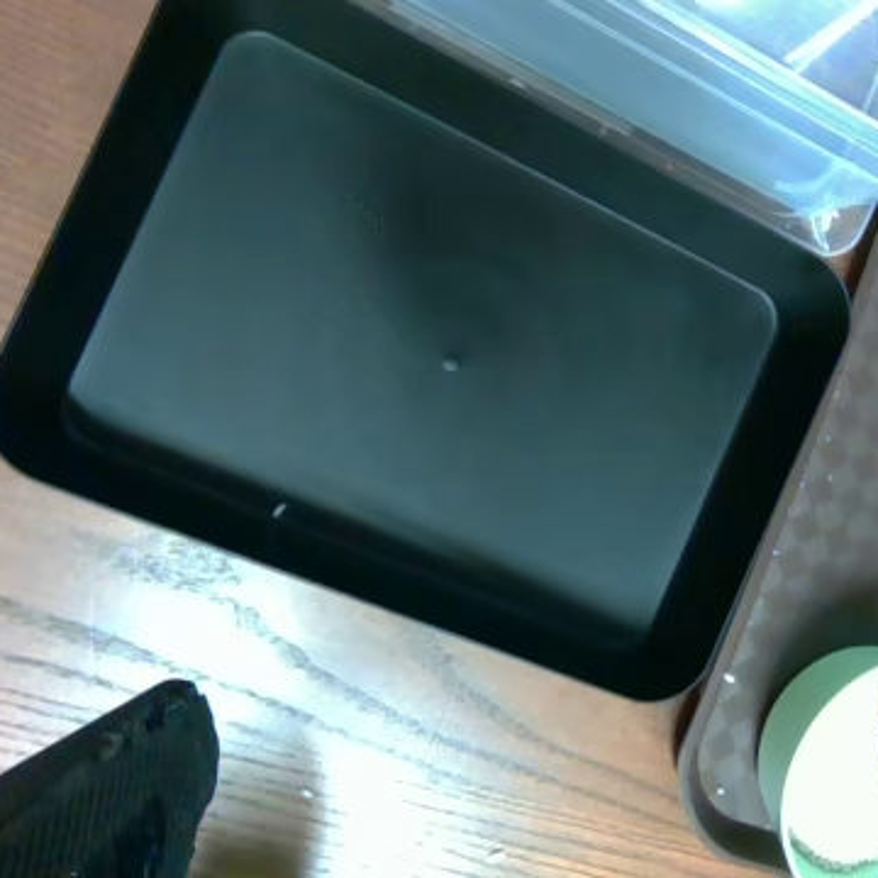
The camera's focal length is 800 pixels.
How far is the black tray near (410, 352) from my fingertips (inches)? No need to be exact. Return JSON. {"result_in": 9}
